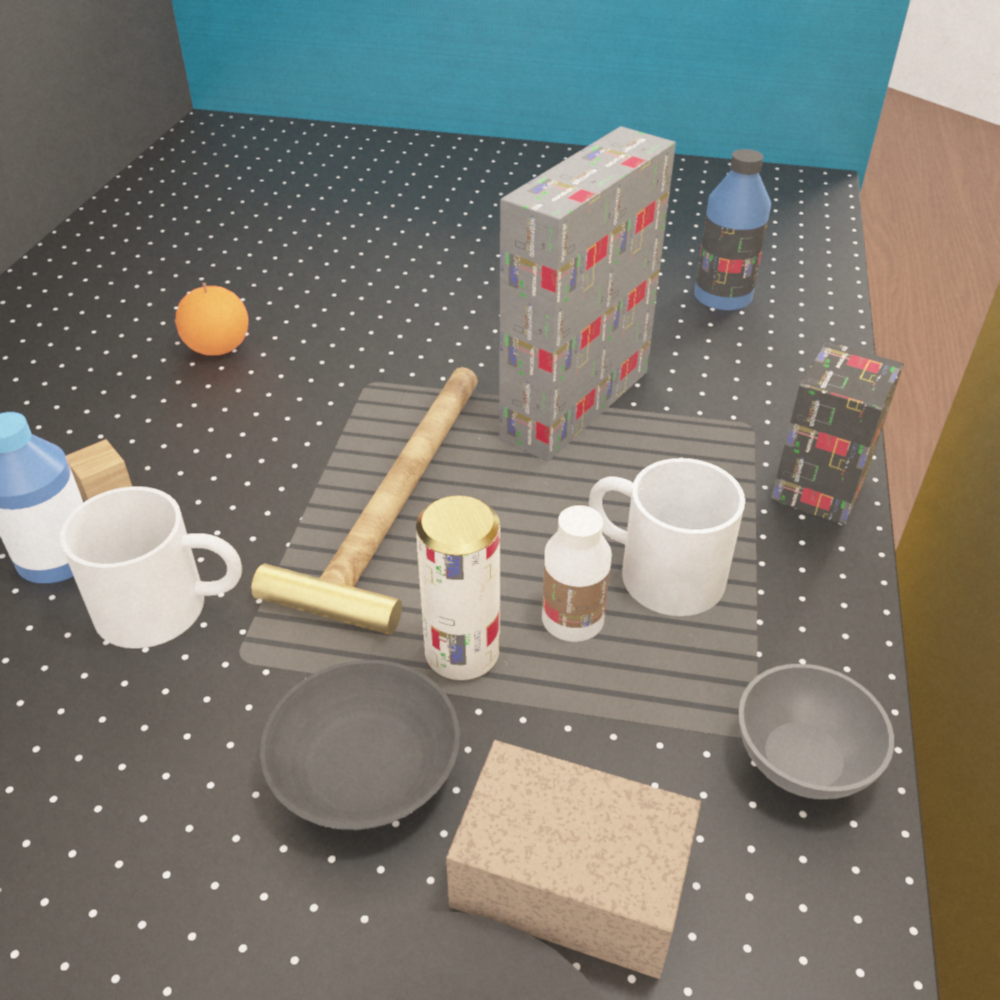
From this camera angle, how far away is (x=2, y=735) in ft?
2.203

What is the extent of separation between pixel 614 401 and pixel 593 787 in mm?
454

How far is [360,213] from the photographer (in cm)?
123.0

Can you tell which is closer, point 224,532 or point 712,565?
point 712,565

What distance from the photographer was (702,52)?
4.167 ft

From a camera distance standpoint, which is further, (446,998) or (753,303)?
(753,303)

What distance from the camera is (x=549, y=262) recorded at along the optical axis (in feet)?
2.474

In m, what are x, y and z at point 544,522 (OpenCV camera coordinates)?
(0.037, 0.019, 0.826)

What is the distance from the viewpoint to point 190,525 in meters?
0.822

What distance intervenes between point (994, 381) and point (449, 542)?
1.035 metres

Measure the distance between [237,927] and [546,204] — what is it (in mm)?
527

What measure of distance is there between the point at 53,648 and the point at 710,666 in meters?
0.474

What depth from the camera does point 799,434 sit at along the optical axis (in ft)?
2.603

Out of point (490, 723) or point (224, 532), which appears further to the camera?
point (224, 532)

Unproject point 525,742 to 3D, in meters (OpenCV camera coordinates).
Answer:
(0.017, 0.162, 0.669)

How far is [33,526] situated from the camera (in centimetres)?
73.5

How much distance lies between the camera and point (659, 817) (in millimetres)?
563
